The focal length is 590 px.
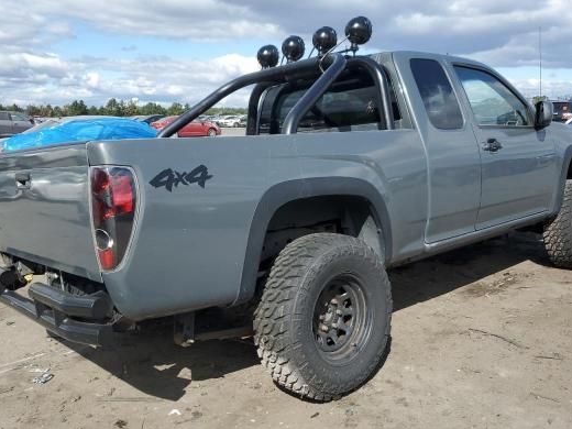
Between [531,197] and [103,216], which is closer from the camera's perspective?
[103,216]

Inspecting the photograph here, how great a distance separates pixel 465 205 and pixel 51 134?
338 centimetres

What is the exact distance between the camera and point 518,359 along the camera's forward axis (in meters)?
3.60

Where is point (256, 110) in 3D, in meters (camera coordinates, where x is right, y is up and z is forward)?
(-0.25, 0.88, 5.00)

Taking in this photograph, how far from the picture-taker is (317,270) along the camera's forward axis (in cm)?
301

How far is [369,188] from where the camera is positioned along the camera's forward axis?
334 cm

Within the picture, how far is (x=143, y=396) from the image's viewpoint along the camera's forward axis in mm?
3323

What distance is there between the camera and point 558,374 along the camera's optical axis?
11.1ft

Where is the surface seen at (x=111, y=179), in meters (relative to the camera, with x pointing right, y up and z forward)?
(-0.72, 0.14, 2.43)

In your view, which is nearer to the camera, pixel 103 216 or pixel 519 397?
pixel 103 216

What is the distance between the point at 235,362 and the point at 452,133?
82.8 inches

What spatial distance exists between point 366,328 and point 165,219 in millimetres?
1408

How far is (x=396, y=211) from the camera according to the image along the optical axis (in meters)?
3.53

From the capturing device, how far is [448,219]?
3945mm

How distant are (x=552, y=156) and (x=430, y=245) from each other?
1896mm

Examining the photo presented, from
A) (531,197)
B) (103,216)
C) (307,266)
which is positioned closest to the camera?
(103,216)

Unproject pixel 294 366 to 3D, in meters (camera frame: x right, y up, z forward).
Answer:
(0.04, -0.76, 2.92)

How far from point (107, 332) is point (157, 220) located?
1.86 ft

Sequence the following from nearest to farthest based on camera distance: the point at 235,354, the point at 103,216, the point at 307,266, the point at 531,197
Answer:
the point at 103,216
the point at 307,266
the point at 235,354
the point at 531,197

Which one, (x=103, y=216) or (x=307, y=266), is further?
(x=307, y=266)

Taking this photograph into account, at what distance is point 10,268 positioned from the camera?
3.43 meters

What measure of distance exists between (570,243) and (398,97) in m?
2.47

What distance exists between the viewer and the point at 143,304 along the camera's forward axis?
252cm
